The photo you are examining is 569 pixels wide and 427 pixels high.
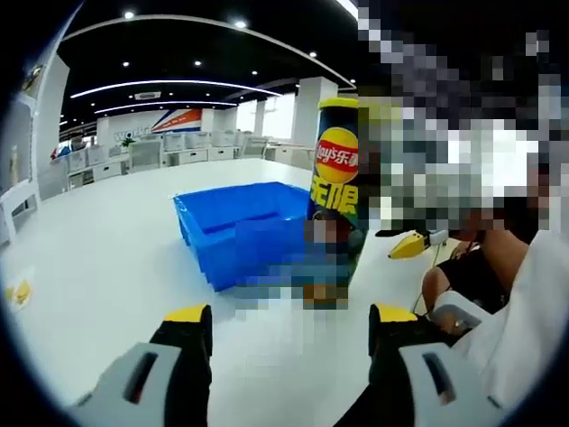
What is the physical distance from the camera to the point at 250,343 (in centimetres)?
14.7

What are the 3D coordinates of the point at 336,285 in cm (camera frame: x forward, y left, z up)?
(18.6, -5.5, -7.6)

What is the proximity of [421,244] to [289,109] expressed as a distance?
5588 millimetres

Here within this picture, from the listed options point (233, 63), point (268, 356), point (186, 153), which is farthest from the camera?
point (233, 63)

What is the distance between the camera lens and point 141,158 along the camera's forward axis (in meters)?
1.710

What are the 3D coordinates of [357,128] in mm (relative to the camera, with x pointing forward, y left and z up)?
(123, -53, 63)

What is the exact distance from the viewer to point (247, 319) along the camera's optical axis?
17.5 cm

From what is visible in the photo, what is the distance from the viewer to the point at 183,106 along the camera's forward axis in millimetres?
5261

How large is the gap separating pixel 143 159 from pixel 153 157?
13.3 centimetres

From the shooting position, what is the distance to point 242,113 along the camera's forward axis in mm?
5687

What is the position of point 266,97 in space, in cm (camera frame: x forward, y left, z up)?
(530.6, 60.3, 371.7)

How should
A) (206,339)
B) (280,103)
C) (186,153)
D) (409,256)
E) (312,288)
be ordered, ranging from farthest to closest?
(280,103) > (186,153) > (409,256) > (312,288) > (206,339)

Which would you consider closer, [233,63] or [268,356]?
[268,356]

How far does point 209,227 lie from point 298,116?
4.458 m

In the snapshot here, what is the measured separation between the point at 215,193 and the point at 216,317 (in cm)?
21.6

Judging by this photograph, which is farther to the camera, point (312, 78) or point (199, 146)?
point (312, 78)

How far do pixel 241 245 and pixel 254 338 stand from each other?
0.099 metres

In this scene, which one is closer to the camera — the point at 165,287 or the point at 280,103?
the point at 165,287

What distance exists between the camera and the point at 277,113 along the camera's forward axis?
204.67 inches

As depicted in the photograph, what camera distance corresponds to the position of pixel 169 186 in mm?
583

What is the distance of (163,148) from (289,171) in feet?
6.153

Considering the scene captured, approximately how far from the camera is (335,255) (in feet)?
0.553

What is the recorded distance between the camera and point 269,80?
440.8 centimetres
